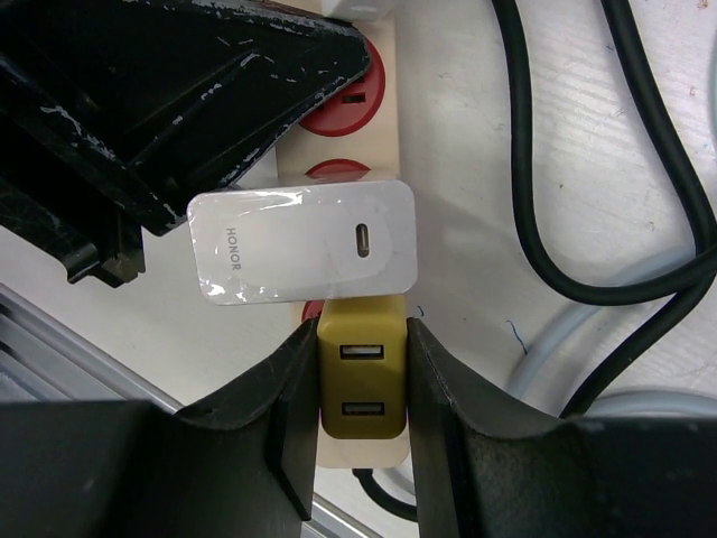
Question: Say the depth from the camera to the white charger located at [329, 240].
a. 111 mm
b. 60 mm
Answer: a.

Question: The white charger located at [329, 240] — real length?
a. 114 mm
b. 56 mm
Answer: b.

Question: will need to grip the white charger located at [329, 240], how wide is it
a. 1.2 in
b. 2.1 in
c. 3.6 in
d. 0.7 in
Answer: a.

